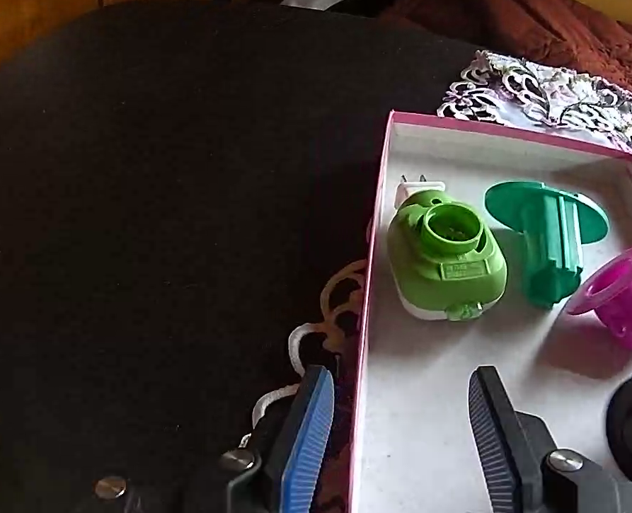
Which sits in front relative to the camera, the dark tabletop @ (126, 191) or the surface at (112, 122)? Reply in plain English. The dark tabletop @ (126, 191) is nearer the lens.
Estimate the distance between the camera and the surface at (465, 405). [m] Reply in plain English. Approximately 0.17 meters.
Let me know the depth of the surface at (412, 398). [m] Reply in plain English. Depth: 0.18 meters.
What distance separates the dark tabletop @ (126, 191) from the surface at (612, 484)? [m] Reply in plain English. About 0.30 meters.
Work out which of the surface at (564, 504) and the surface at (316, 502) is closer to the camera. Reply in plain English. The surface at (564, 504) is the nearer one.
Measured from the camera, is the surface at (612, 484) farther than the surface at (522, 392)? Nope.
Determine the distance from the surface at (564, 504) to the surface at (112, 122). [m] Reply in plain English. Looks like 0.39 meters.
